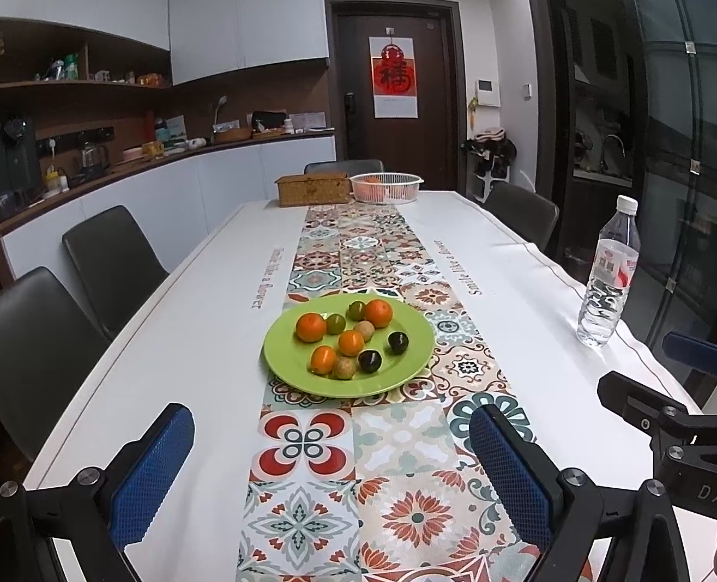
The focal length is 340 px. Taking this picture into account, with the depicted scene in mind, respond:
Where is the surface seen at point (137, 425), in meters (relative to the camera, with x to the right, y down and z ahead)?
(-0.259, 0.156, 0.309)

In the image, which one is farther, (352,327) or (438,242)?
(438,242)

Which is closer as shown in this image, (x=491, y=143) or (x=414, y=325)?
(x=414, y=325)

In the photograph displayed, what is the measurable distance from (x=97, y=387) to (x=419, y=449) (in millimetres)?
439

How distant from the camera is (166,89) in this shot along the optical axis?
1670 mm

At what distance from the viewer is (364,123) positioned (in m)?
2.311

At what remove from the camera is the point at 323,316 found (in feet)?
1.605

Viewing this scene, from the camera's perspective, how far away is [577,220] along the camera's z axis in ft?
6.292

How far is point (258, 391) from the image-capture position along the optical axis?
0.370 meters

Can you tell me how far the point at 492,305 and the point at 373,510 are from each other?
1.271ft

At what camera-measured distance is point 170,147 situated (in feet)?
6.322

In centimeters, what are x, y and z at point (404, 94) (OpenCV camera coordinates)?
(37.6, -149.2, 222.1)

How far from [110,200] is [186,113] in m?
1.346

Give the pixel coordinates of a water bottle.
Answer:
(607, 280)

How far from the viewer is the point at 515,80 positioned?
1.780 m

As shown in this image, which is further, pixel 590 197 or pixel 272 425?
pixel 590 197

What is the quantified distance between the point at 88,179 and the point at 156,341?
1.374m

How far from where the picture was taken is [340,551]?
0.671 feet
